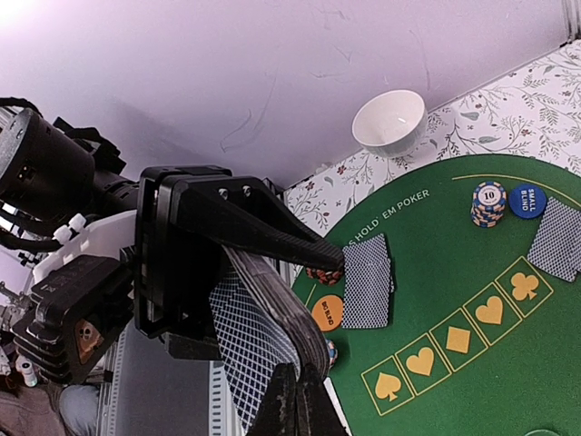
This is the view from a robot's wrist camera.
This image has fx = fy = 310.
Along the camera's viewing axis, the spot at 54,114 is 467 millimeters out.
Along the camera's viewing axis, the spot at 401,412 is 263 millimeters out.
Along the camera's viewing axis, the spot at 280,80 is 478 millimeters out.
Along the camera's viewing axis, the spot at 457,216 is 345 millimeters out.
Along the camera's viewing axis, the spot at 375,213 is 425 millimeters out.
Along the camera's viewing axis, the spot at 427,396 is 258 millimeters out.
